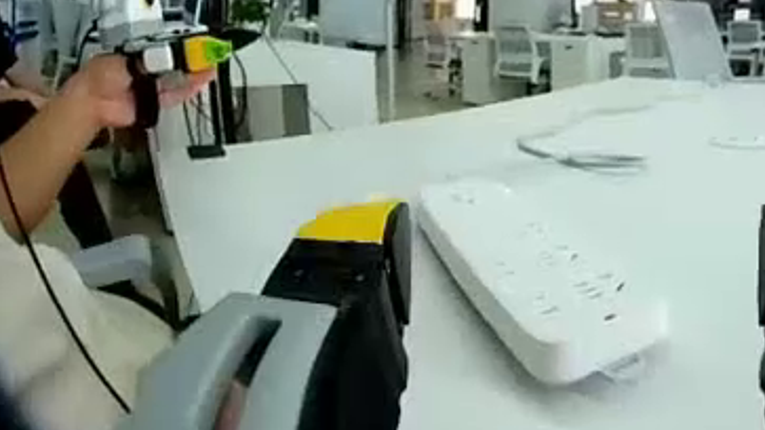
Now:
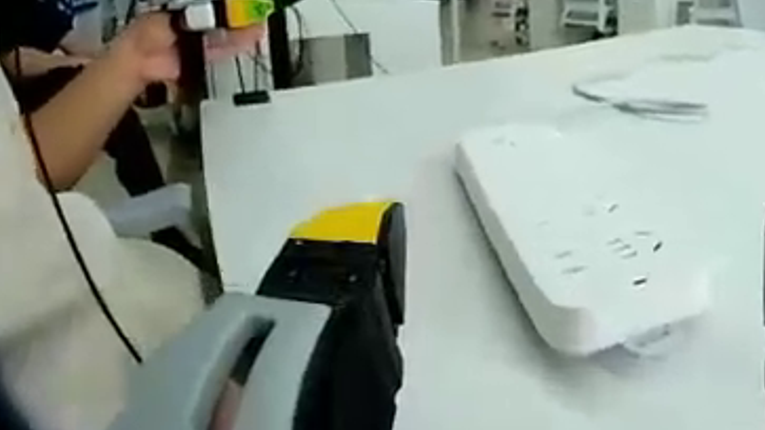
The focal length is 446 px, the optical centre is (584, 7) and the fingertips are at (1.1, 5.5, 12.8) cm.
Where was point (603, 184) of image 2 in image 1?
[561, 234]
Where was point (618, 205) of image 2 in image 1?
[579, 253]
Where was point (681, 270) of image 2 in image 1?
[645, 306]
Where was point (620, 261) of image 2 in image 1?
[589, 301]
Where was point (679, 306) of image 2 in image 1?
[646, 336]
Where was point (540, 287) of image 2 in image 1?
[522, 326]
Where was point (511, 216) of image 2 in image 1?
[481, 265]
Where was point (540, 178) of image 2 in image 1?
[503, 230]
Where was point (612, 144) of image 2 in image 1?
[562, 198]
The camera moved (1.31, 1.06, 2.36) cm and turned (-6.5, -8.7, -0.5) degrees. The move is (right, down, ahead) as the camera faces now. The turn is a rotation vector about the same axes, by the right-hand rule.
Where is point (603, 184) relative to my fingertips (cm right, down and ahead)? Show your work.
Match in image 1: (561, 234)
Lens distortion: too large to triangulate
Depth by eye ≈ 23.2 cm
Right of the camera ≈ 1.0 cm
Down from the camera ≈ 9.8 cm
Offset = (right, down, depth) - fingertips = (1.0, 9.8, 23.2) - (1.1, 5.5, 12.8) = (-0.1, 4.3, 10.4) cm
Between the fingers? no
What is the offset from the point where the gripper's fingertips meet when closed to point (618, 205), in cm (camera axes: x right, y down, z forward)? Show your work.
Match in image 1: (579, 253)
Lens distortion: too large to triangulate
Depth by eye ≈ 20.5 cm
Right of the camera ≈ 1.7 cm
Down from the camera ≈ 9.8 cm
Offset = (right, down, depth) - fingertips = (1.7, 9.8, 20.5) - (1.1, 5.5, 12.8) = (0.6, 4.3, 7.7) cm
Between the fingers? no
